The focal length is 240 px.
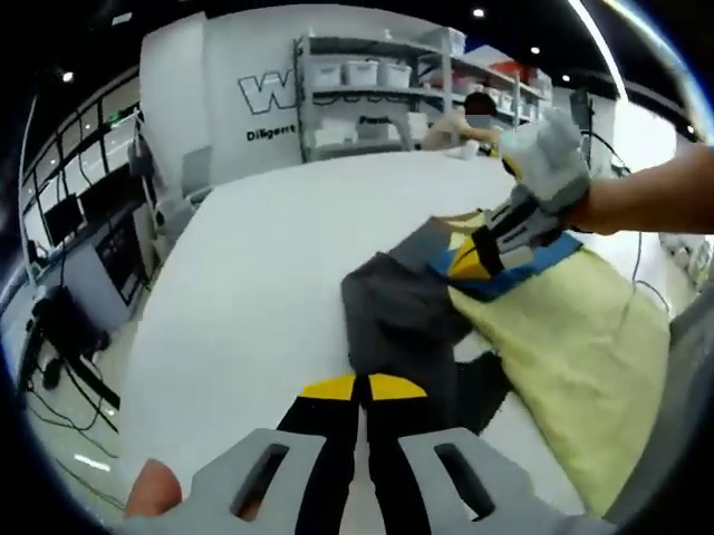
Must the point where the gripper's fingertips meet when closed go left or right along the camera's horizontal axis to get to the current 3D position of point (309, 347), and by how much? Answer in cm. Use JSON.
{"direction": "left", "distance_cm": 4.3}

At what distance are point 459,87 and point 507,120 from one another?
1.287 m

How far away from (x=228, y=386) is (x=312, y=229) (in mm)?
276

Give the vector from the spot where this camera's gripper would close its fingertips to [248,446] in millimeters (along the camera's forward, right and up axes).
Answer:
(-77, -30, -1)

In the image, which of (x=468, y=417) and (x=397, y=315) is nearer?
(x=468, y=417)

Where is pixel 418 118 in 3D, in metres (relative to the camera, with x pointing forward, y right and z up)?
(2.104, 0.596, 1.558)

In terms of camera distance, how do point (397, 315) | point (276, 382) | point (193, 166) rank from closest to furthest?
point (276, 382)
point (397, 315)
point (193, 166)

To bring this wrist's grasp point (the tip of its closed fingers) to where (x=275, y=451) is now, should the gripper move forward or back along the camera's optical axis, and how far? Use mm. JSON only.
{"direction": "back", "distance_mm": 74}

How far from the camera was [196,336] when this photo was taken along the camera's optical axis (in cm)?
20.0

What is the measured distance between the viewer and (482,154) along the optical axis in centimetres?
109.7

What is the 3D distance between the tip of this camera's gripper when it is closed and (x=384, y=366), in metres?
0.060

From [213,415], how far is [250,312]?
0.119 metres

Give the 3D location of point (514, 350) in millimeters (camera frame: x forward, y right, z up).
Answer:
(153, 123, -68)

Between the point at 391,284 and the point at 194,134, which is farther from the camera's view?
the point at 194,134

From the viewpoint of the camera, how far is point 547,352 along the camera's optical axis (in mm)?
150

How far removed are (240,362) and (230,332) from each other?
0.138 feet

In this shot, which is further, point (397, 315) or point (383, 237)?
point (383, 237)

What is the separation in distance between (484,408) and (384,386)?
102 millimetres

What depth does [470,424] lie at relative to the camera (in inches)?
4.87

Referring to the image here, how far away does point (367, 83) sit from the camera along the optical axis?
166.9cm

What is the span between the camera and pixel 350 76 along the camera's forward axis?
1592 millimetres

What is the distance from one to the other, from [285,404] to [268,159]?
259.5 cm

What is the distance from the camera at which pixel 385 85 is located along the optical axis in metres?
1.734

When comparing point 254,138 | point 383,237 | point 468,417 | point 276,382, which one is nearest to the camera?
point 468,417

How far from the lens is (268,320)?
0.221m

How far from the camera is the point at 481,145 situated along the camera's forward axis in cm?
106.0

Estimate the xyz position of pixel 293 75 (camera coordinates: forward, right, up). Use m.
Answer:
(1.828, -0.726, 2.027)
